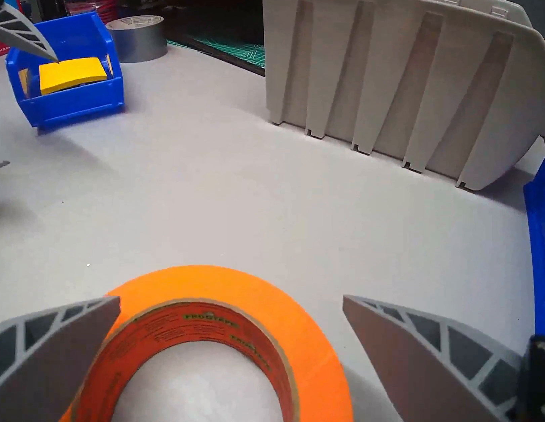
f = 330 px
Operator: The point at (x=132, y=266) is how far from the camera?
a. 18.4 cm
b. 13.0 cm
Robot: a
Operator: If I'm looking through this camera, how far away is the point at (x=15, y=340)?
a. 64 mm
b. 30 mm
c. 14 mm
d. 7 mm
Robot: a
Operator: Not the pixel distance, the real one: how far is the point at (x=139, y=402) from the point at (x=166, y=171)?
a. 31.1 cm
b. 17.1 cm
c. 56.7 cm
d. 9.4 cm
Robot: b
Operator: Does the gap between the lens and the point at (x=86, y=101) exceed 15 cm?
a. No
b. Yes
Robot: b
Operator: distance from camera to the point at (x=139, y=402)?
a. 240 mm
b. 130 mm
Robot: b
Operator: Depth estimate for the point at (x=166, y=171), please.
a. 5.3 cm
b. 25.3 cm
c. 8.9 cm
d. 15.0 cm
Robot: b
